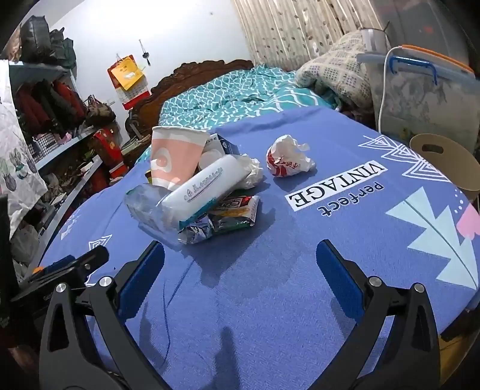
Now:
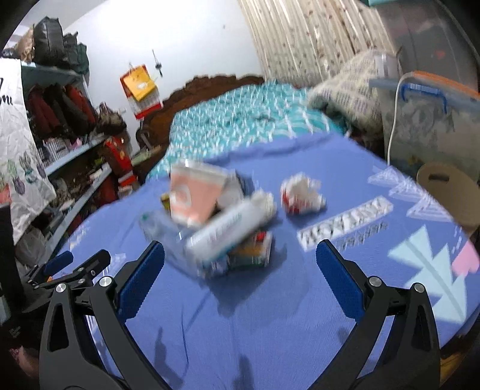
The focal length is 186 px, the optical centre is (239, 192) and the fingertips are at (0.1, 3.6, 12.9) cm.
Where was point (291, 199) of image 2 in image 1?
[277, 160]
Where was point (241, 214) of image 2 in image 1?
[222, 168]
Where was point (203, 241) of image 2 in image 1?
[180, 197]
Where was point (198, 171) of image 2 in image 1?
[177, 131]
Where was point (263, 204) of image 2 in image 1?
[247, 165]
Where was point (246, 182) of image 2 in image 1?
[230, 147]
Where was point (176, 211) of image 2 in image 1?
[157, 177]
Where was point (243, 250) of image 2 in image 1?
[226, 212]
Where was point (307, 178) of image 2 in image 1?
[292, 138]
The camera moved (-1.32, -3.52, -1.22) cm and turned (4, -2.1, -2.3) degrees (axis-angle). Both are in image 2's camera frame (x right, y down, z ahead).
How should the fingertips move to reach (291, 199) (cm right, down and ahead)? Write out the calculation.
In image 1: (277, 160)
Lens distortion: too large to triangulate
Depth by eye ≈ 26.0 cm
Right of the camera = (x - centre x) × depth / focal length = (291 - 239) × 26.0 / 186 = 7.3 cm
Down from the camera = (y - centre y) × depth / focal length = (199 - 192) × 26.0 / 186 = 1.0 cm
Offset = (right, down, depth) - fingertips = (7.3, 1.0, 26.0) - (0.1, 3.6, 12.9) = (7.2, -2.6, 13.1) cm
Would closing now pinch that exact spot? no
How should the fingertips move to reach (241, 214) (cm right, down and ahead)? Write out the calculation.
In image 1: (222, 168)
Lens distortion: small
Corrected for the turn = (222, 168) rotated by (-4, 2.1, 2.3) degrees = (230, 181)
Parallax in y = 181 - 214 = -33 px
Pixels from centre = 181 - 192 = -11 px
Depth = (focal length × move down - pixels from centre × move ahead) / parallax = (186 × (-3.52) - (-11) × (-1.22)) / (-33) = (-654.72 - 13.42) / (-33) = -668.14 / (-33) = 20.2 cm
Right of the camera = (x - centre x) × depth / focal length = (241 - 239) × 20.2 / 186 = 0.2 cm
Down from the camera = (y - centre y) × depth / focal length = (214 - 192) × 20.2 / 186 = 2.4 cm
Offset = (right, down, depth) - fingertips = (0.2, 2.4, 20.2) - (0.1, 3.6, 12.9) = (0.1, -1.2, 7.3) cm
Would closing now pinch that exact spot? no
